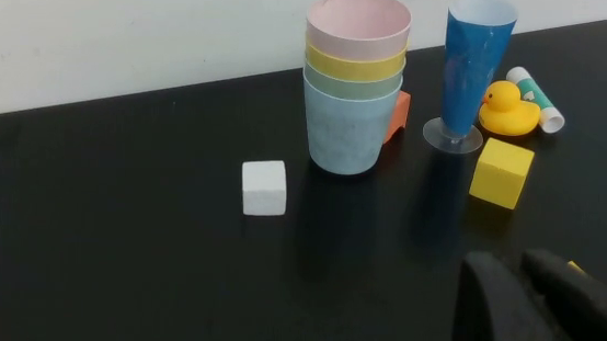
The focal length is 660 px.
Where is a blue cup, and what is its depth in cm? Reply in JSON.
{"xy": [347, 129], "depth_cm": 52.7}
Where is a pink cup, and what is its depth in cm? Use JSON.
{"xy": [352, 25], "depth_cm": 53.7}
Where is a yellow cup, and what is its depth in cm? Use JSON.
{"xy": [345, 69], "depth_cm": 48.8}
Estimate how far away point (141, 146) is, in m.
0.597
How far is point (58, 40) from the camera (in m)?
0.612
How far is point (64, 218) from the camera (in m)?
0.519
